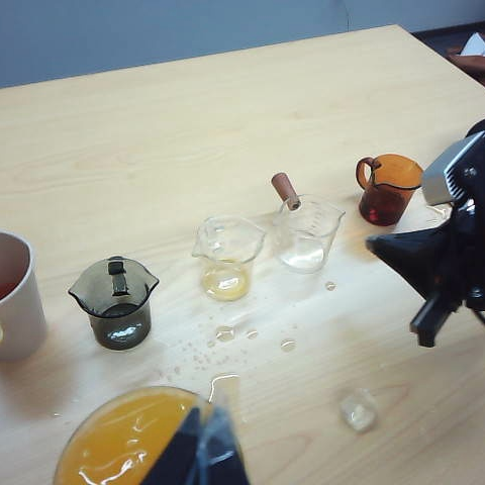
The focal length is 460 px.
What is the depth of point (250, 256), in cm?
48.0
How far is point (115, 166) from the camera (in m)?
0.552
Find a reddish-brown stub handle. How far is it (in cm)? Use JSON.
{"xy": [282, 184], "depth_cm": 49.7}
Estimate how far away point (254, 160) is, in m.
0.585
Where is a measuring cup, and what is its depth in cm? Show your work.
Pixel: (227, 247)
Opposite edges: (194, 247), (251, 265)
Apparent span = sqrt((251 - 194)^2 + (265 - 247)^2) = 60 px
Real span ≈ 6.3 cm
Depth = focal length * real span / apparent span = 460 * 6.3 / 60 = 48.3 cm
